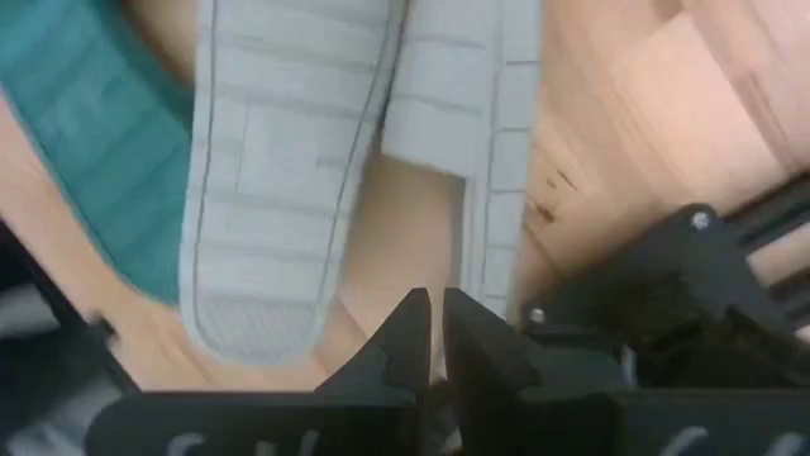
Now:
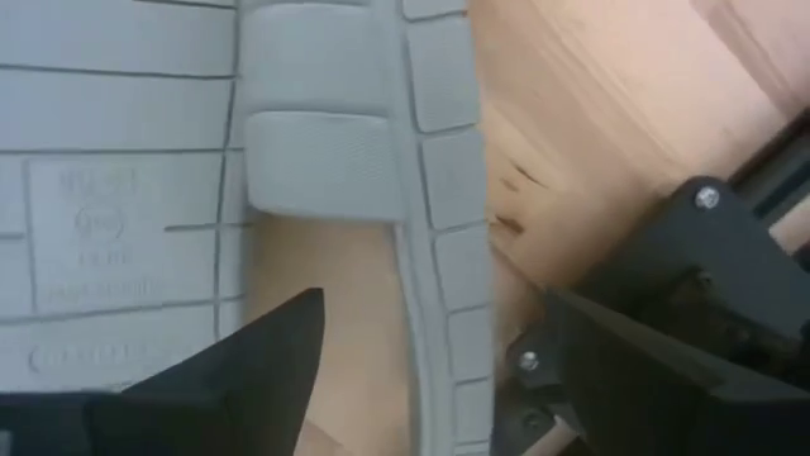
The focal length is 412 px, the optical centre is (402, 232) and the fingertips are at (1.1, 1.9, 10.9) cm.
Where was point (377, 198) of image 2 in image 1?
[458, 163]
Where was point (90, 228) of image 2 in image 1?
[275, 151]
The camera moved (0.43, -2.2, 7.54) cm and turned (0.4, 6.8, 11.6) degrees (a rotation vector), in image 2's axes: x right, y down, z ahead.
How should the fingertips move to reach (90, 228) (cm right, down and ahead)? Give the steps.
Match in image 1: (275, 151)
Lens distortion: small
Without the rotation = (275, 151) rotated by (-0.4, -6.8, -11.6) degrees = (205, 184)
Shift in x = 205 - 90 = 115 px
Pixels from centre = 205 - 402 = -197 px
Depth = (focal length * move right - pixels from centre * move ahead) / shift = (412 * 0.43 - (-197) * 7.54) / 115 = (177.16 - (-1485.38)) / 115 = 1662.54 / 115 = 14.5 cm
Right of the camera = (x - centre x) * depth / focal length = (90 - 402) * 14.5 / 412 = -11.0 cm
Down from the camera = (y - centre y) * depth / focal length = (228 - 232) * 14.5 / 412 = -0.1 cm
From the fingertips = (right, down, depth) - fingertips = (-11.0, -0.1, 14.5) - (1.1, 1.9, 10.9) = (-12.1, -2.0, 3.6) cm
If I closed now, would that point be between the fingertips? no
